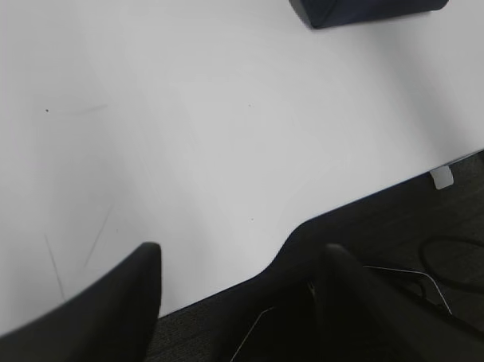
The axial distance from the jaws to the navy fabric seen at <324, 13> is 273 mm.
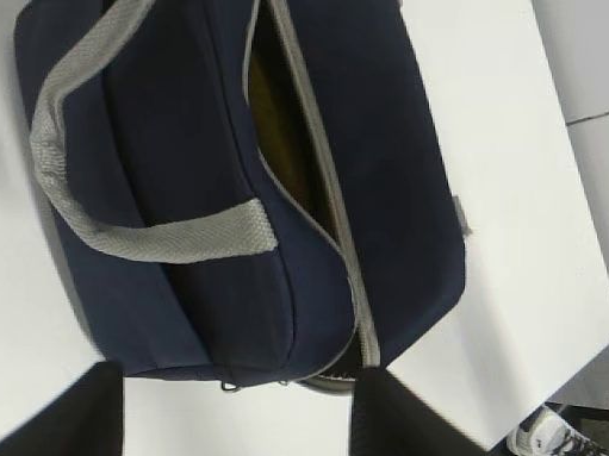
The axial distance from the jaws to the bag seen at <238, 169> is 125 mm.
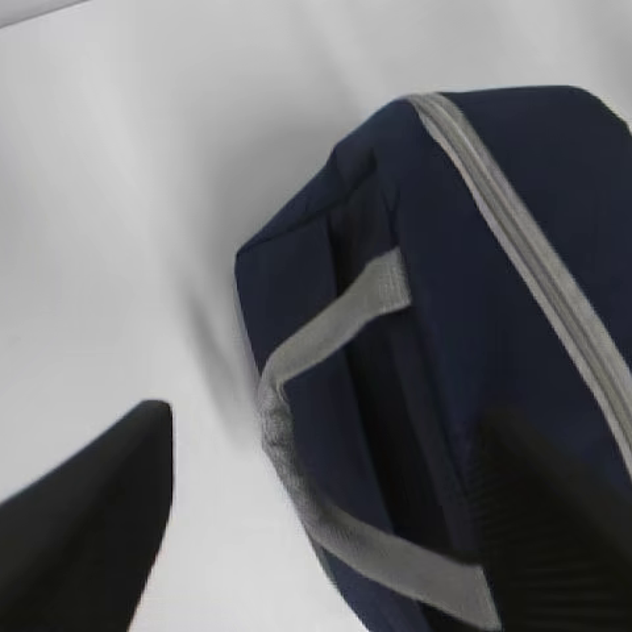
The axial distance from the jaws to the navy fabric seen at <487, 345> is 71 mm.
